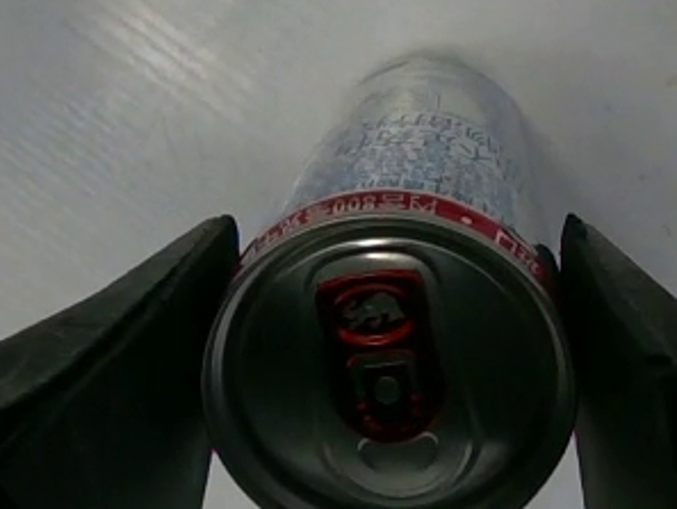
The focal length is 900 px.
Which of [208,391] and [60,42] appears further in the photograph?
[60,42]

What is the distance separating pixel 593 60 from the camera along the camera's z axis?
0.770ft

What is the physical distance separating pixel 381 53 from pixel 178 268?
13.4 cm

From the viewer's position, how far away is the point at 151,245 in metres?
0.27

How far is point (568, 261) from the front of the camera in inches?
5.30

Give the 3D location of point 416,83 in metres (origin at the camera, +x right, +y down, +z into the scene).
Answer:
(0.018, -0.040, 0.209)

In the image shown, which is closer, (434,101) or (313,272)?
(313,272)

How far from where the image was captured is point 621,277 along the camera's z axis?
0.373 ft

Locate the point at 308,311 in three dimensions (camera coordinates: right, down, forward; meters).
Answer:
(-0.004, 0.007, 0.119)

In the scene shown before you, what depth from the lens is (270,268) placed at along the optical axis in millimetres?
118

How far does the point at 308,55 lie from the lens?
0.796 feet

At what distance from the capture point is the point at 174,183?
0.26 m

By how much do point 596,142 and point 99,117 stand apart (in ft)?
0.46

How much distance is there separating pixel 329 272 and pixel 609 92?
0.15m

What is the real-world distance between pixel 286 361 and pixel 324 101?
138 mm

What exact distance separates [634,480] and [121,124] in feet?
0.64

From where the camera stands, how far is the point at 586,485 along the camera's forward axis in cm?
12.5

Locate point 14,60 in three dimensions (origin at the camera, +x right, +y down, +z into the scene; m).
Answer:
(-0.089, -0.054, 0.252)

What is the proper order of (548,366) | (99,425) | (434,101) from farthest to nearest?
(434,101) > (548,366) > (99,425)

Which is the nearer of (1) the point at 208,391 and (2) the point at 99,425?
(2) the point at 99,425

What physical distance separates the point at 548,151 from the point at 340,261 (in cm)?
14.4

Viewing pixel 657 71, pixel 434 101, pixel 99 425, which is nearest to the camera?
pixel 99 425

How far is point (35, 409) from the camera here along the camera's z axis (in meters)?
0.08
